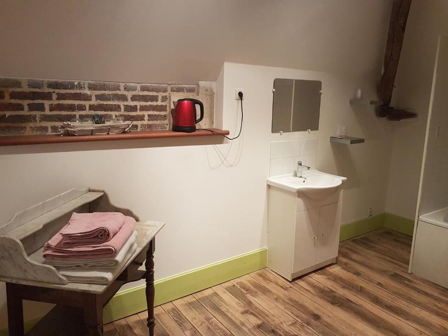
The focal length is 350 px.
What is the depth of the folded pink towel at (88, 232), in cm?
145.5
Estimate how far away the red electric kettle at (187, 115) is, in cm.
236.3
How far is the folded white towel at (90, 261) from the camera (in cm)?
141.6
